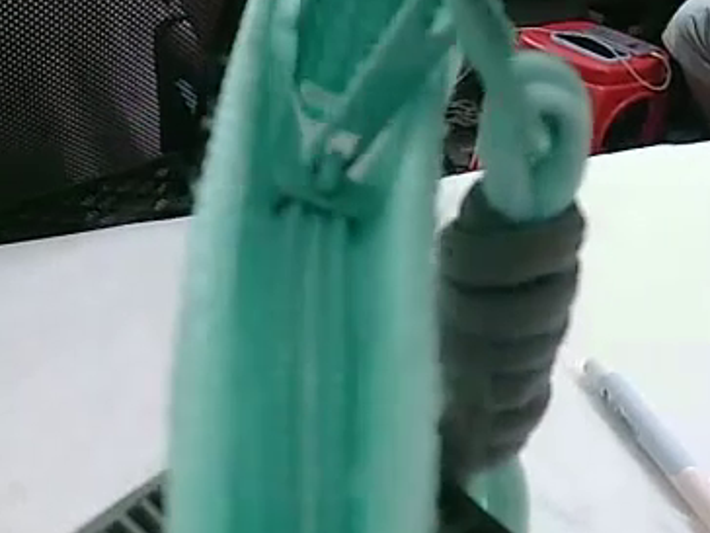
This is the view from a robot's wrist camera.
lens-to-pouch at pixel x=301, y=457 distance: 3.6 in.
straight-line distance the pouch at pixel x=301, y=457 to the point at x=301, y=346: 0.5 in.
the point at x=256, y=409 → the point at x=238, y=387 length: 0.1 in.
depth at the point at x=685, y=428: 13.3 in.
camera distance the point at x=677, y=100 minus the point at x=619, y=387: 40.9 in.
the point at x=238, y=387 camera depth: 3.6 in.
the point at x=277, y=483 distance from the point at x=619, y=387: 11.0 in.
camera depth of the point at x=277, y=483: 3.6 in.
